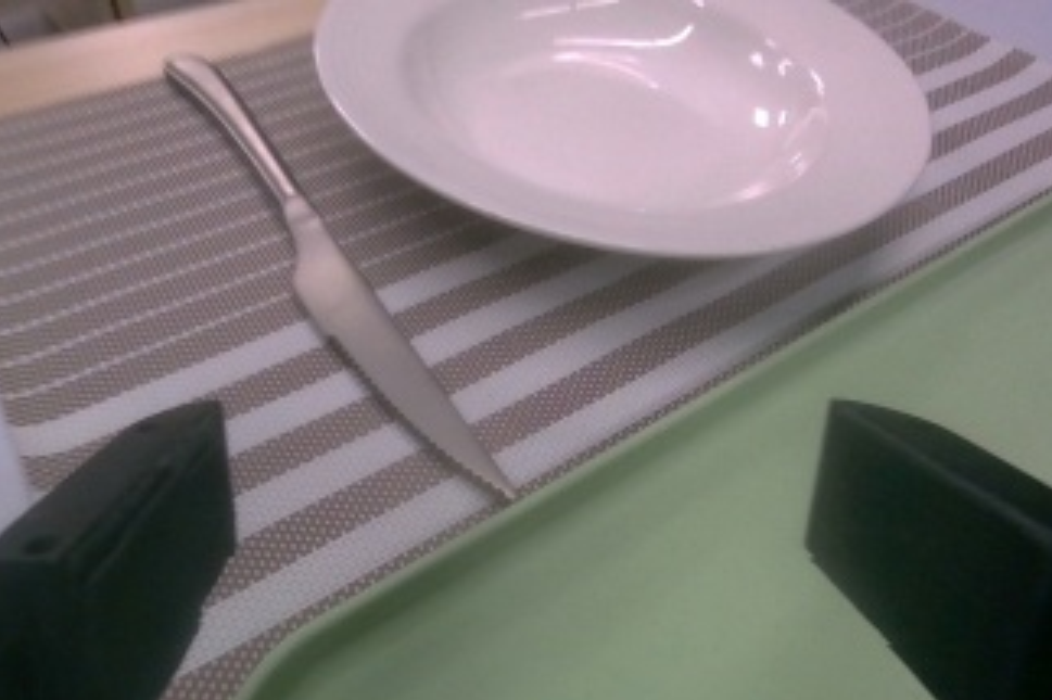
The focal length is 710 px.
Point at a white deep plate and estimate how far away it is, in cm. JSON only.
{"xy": [682, 128], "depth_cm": 27.2}
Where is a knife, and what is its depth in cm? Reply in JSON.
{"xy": [346, 310], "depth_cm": 20.6}
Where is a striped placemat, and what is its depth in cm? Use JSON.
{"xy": [115, 232], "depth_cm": 22.6}
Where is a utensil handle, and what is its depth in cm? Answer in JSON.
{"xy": [193, 73], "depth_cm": 27.2}
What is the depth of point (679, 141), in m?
0.27
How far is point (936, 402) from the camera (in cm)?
19.9
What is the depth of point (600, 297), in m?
0.22
